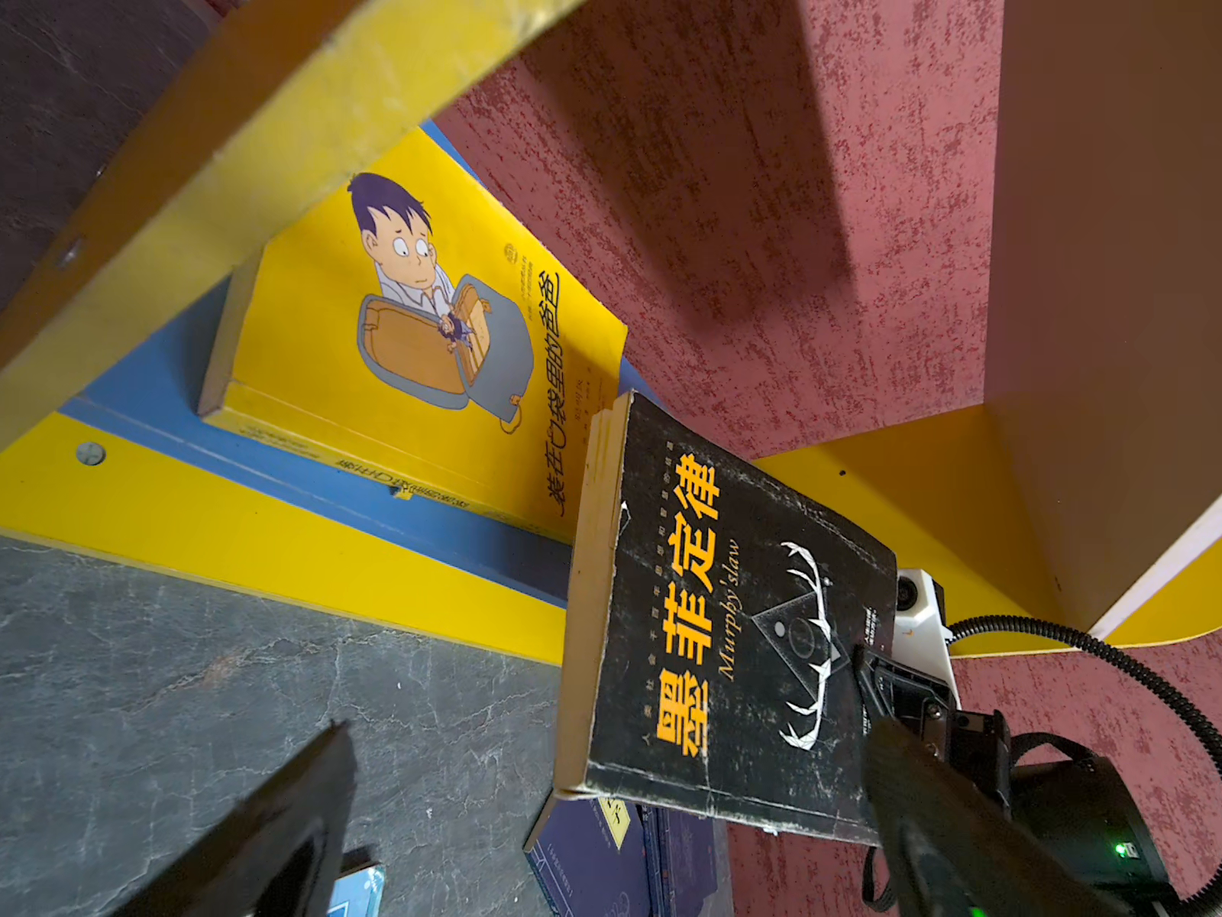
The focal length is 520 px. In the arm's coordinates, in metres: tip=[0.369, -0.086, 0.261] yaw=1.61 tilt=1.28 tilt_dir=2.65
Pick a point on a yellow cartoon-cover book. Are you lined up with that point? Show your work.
Yellow cartoon-cover book: pixel (419, 351)
Going straight down, the gripper lands at: (56, 765)
Error right in the image ≈ 0.007 m
Error up in the image ≈ 0.130 m
Image right, in the arm's axes = (cos(yaw), sin(yaw)) = (cos(1.61), sin(1.61)) = (-0.039, 0.999)
Image up, in the arm's axes = (-sin(yaw), cos(yaw)) = (-0.999, -0.039)
Move = error right × image right + error up × image up = 0.007 × (-0.039, 0.999) + 0.130 × (-0.999, -0.039) = (-0.130, 0.002) m
New position = tip + move = (0.369, -0.086) + (-0.130, 0.002) = (0.239, -0.084) m
Distance to move = √((-0.130)² + 0.002²) = 0.130 m
Lined up (within 0.02 m)? 0.130 ≥ 0.02, so no
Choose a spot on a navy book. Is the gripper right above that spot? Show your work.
Navy book: pixel (582, 848)
Going straight down, the gripper lands at: (56, 765)
Error right in the image ≈ 0.369 m
Error up in the image ≈ -0.062 m
Image right, in the arm's axes = (cos(yaw), sin(yaw)) = (cos(1.61), sin(1.61)) = (-0.039, 0.999)
Image up, in the arm's axes = (-sin(yaw), cos(yaw)) = (-0.999, -0.039)
Move = error right × image right + error up × image up = 0.369 × (-0.039, 0.999) + (-0.062) × (-0.999, -0.039) = (0.048, 0.371) m
New position = tip + move = (0.369, -0.086) + (0.048, 0.371) = (0.417, 0.285) m
Distance to move = √(0.048² + 0.371²) = 0.374 m
Lined up (within 0.02 m)? 0.374 ≥ 0.02, so no
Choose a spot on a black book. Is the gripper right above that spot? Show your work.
Black book: pixel (730, 587)
Going straight down, the gripper lands at: (56, 765)
Error right in the image ≈ 0.123 m
Error up in the image ≈ 0.059 m
Image right, in the arm's axes = (cos(yaw), sin(yaw)) = (cos(1.61), sin(1.61)) = (-0.039, 0.999)
Image up, in the arm's axes = (-sin(yaw), cos(yaw)) = (-0.999, -0.039)
Move = error right × image right + error up × image up = 0.123 × (-0.039, 0.999) + 0.059 × (-0.999, -0.039) = (-0.064, 0.121) m
New position = tip + move = (0.369, -0.086) + (-0.064, 0.121) = (0.305, 0.035) m
Distance to move = √((-0.064)² + 0.121²) = 0.137 m
Lined up (within 0.02 m)? 0.137 ≥ 0.02, so no
